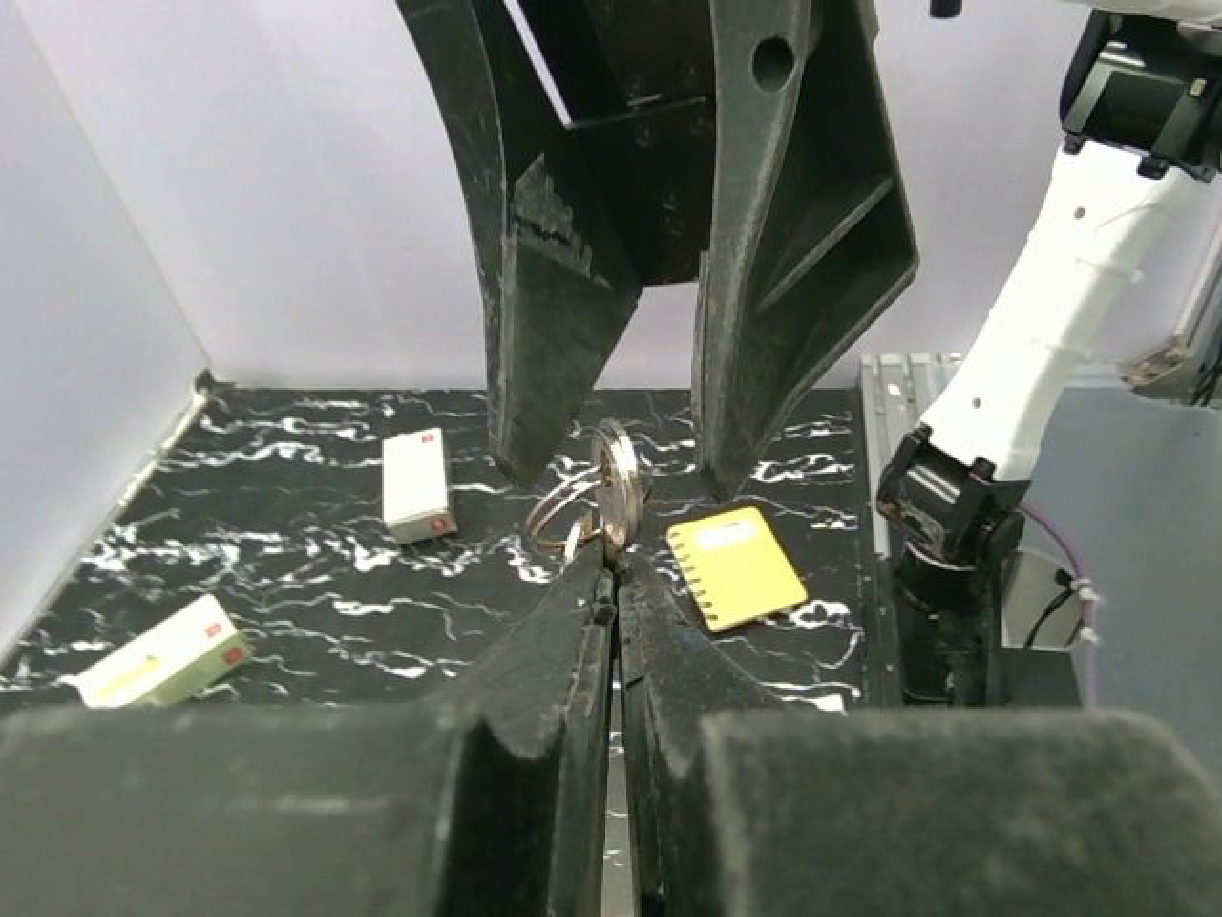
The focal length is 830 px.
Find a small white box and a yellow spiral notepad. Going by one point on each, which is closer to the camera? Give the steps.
Small white box: at (419, 520), depth ≈ 71.4 cm
Yellow spiral notepad: at (745, 583), depth ≈ 64.5 cm
Compare the depths: 64.5 < 71.4
Closer to the camera: yellow spiral notepad
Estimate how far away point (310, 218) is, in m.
0.807
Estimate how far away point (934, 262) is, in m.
0.755
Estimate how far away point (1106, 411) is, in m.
0.750
